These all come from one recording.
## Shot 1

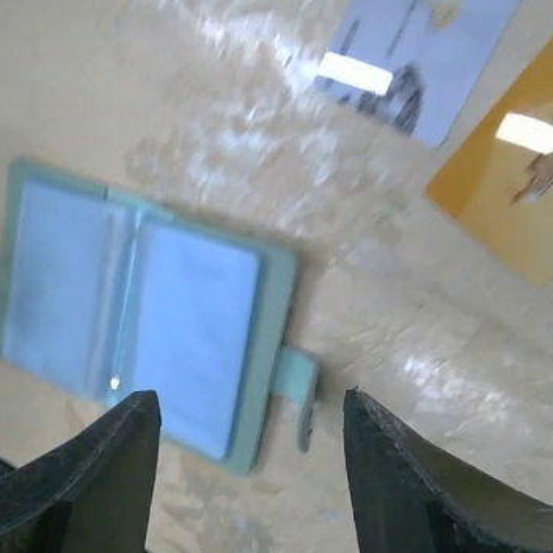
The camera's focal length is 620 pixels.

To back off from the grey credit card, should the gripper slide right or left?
Left
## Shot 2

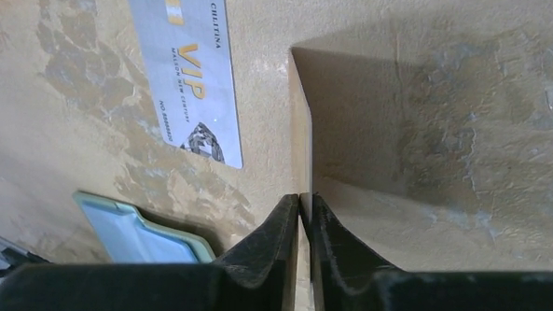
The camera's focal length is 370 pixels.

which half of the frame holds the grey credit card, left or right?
Left
